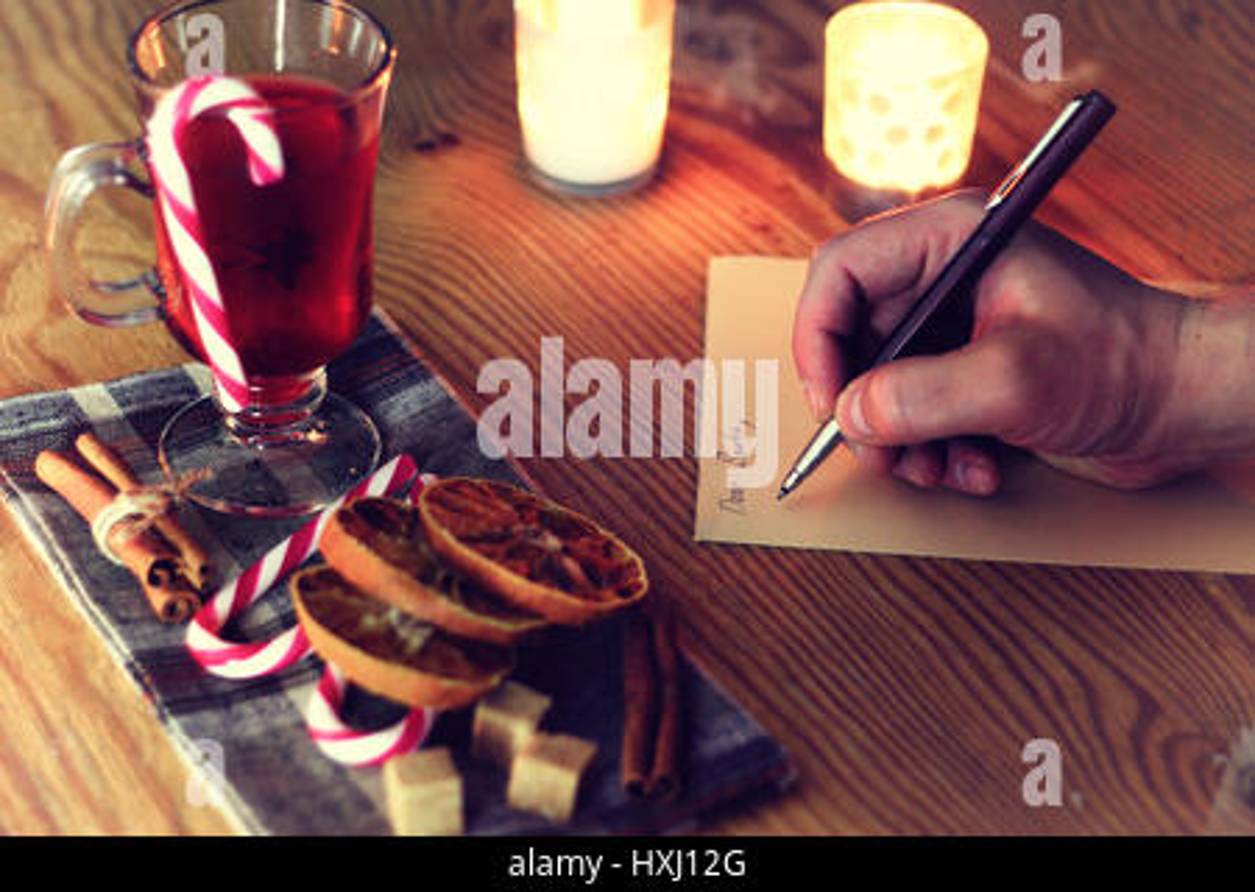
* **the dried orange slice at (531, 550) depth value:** 0.611 m
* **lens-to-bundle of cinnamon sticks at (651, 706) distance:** 0.595 m
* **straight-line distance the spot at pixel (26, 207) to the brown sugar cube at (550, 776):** 0.343 m
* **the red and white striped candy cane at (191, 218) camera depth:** 0.629 m
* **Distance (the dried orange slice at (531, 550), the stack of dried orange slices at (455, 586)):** 0.028 m
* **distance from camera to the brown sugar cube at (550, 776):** 0.568 m
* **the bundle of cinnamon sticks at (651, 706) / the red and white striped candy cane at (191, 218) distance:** 0.189 m
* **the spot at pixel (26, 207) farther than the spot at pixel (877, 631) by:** 0.156 m
